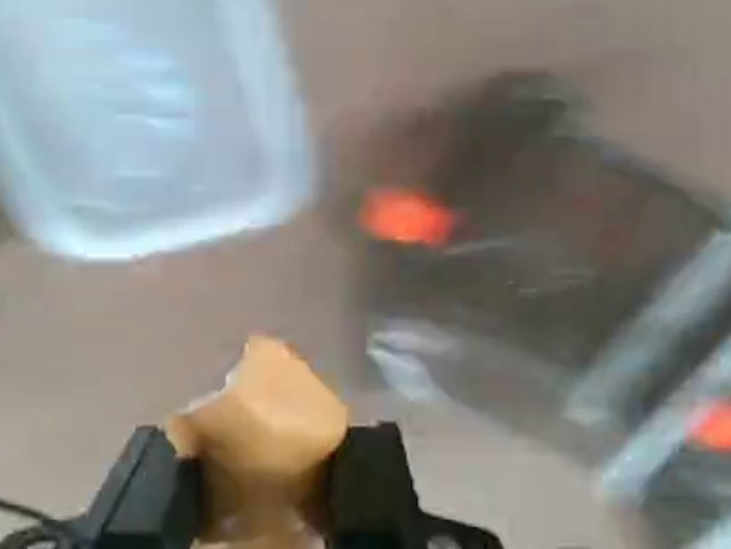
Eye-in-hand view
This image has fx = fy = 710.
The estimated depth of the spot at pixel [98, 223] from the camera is 276 millimetres.
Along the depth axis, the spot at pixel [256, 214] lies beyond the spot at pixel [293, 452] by 152 millimetres.
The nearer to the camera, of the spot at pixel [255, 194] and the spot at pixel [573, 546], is the spot at pixel [255, 194].
